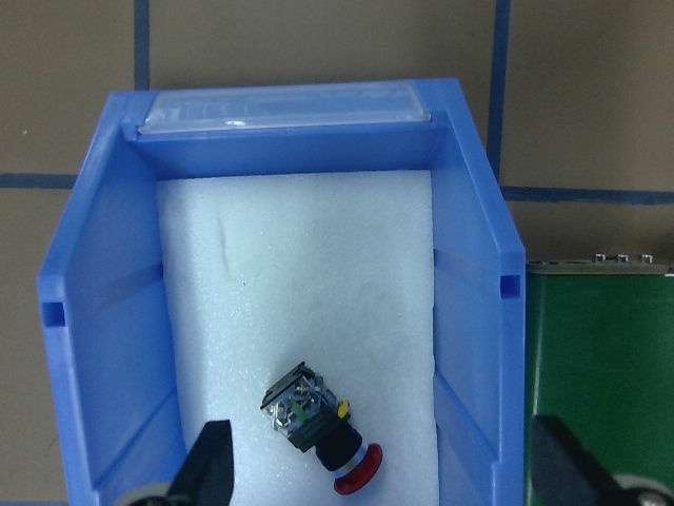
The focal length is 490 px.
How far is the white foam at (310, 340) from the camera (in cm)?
31.6
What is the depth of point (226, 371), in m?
0.315
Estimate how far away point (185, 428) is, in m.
0.319
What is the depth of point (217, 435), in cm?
13.5
